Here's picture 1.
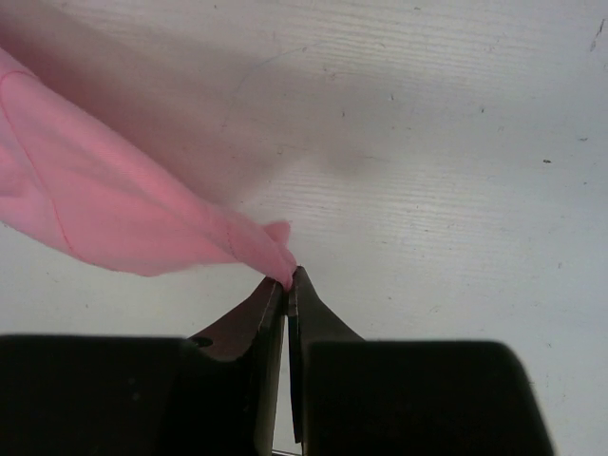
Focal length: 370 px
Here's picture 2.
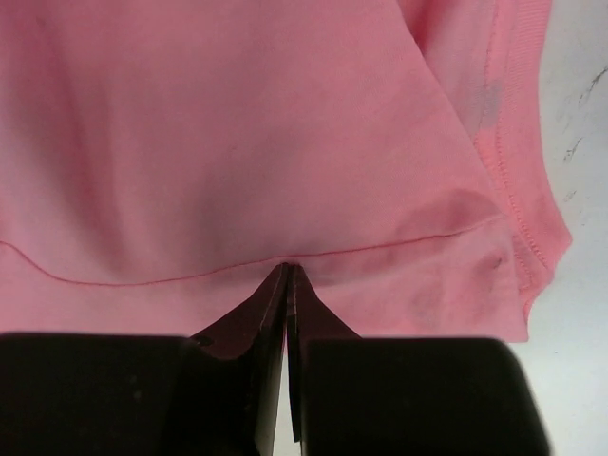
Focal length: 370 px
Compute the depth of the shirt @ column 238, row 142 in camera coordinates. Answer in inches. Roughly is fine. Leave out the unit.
5
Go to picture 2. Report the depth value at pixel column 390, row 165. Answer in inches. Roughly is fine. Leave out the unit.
5
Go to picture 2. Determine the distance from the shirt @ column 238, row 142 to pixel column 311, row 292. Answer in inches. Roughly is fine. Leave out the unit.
2
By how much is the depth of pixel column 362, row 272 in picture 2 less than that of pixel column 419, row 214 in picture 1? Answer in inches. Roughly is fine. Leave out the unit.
4
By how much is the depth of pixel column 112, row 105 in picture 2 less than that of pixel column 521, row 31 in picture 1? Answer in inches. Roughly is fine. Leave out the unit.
4
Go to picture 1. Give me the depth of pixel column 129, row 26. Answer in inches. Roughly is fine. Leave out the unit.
9
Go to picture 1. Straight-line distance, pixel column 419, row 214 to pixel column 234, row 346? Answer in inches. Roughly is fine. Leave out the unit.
8
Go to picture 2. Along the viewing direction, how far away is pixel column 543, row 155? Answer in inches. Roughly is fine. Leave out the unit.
5
